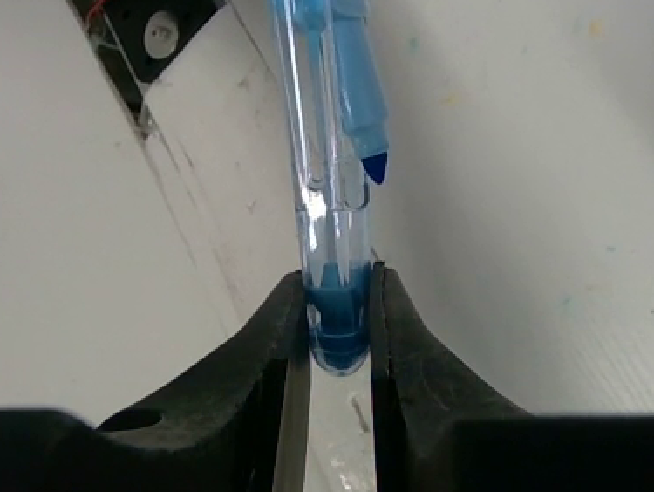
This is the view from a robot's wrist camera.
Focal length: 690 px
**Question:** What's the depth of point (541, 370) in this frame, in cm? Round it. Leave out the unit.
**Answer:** 29

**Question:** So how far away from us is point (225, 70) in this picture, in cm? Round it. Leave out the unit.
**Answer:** 39

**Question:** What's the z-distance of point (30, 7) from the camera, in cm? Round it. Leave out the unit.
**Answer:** 50

